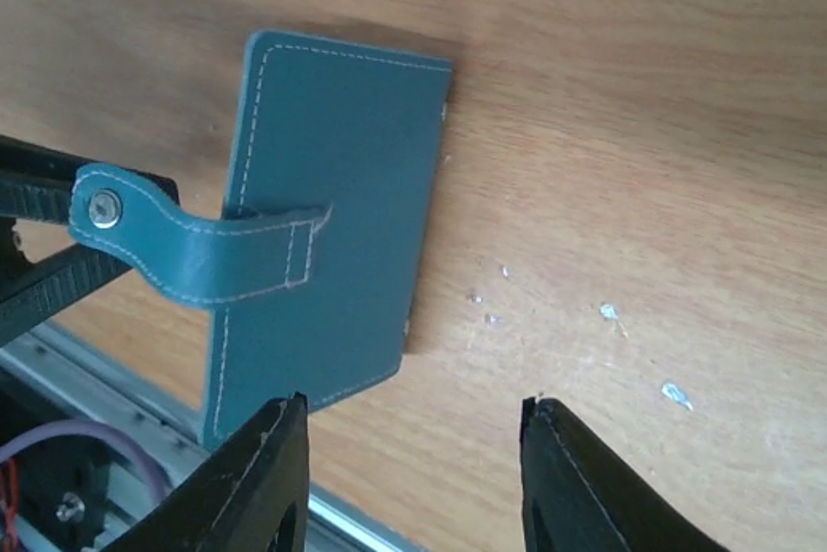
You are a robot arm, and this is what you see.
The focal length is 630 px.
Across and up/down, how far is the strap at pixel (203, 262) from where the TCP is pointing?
left by 4.3 centimetres, up by 0.6 centimetres
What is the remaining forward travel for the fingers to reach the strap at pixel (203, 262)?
~4.0 centimetres
